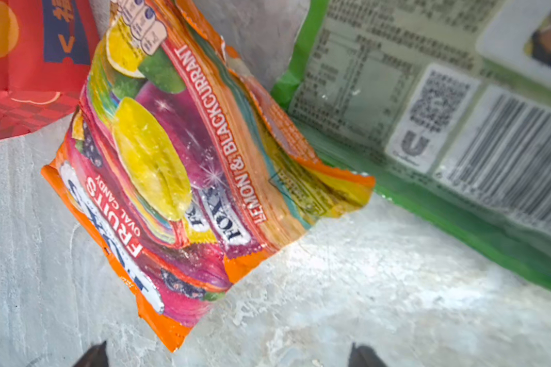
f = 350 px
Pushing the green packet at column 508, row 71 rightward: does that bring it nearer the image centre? no
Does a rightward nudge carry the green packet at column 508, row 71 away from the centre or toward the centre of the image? away from the centre
